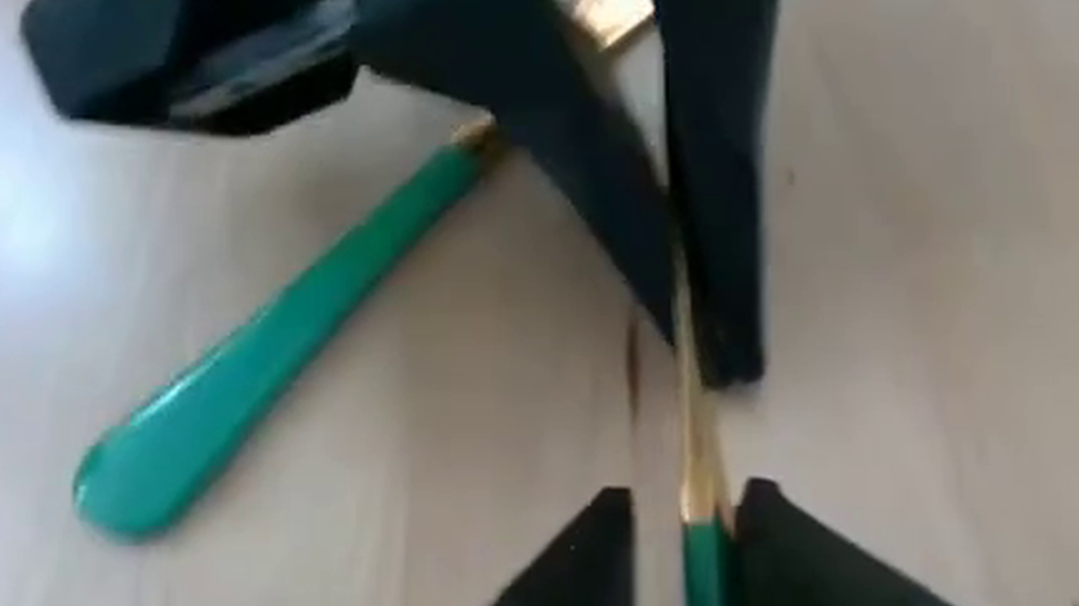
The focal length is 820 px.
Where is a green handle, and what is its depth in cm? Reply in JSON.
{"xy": [163, 454], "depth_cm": 13.9}
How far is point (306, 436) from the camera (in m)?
0.146
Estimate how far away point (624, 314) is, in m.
0.151
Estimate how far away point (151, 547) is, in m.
0.140
